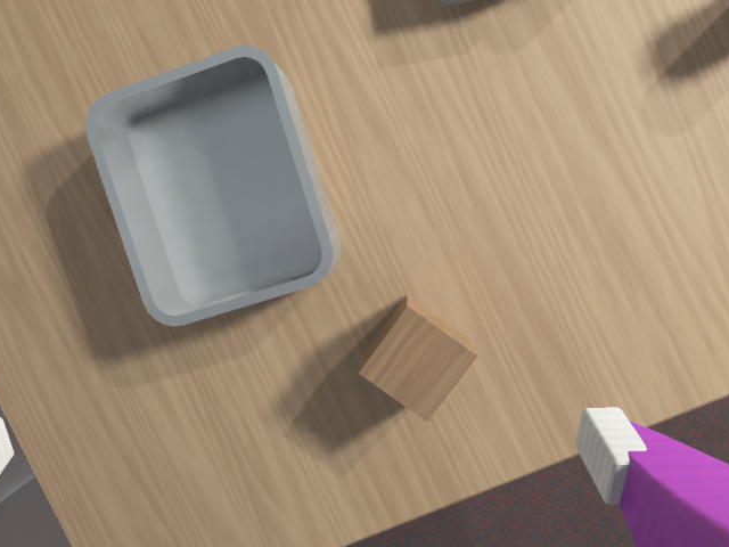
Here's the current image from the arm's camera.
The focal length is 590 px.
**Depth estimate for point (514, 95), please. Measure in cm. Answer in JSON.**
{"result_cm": 28.4}

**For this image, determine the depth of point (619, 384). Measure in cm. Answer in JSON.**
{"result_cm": 29.4}

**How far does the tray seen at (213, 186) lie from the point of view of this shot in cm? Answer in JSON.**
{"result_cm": 29.4}

